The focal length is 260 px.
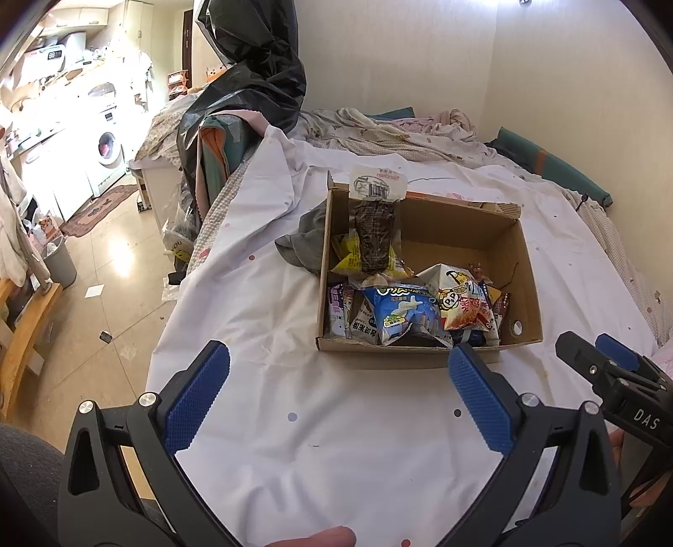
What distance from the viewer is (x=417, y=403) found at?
266 mm

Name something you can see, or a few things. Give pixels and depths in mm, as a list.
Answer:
- blue packet [402,314]: 276 mm

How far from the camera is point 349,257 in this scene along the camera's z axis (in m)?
0.321

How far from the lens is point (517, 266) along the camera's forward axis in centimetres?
30.9

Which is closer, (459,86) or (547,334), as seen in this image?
(547,334)

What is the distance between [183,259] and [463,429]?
0.833m

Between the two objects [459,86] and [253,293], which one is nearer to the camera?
[253,293]

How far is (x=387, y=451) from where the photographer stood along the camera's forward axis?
0.222 meters

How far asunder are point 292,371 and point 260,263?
0.193m

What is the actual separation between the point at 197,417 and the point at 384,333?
21.4cm

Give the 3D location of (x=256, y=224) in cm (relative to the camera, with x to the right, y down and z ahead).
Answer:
(-15.4, -8.6, 46.9)

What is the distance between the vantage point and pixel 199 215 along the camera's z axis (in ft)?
1.978

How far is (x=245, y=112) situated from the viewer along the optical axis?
506 mm

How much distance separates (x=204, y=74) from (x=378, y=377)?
67.53 inches

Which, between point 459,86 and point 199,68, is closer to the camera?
point 199,68

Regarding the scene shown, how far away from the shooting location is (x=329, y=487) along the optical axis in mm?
188

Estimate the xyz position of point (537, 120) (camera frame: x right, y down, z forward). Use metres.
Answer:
(1.193, -0.893, 1.001)

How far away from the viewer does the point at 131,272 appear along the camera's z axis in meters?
1.009
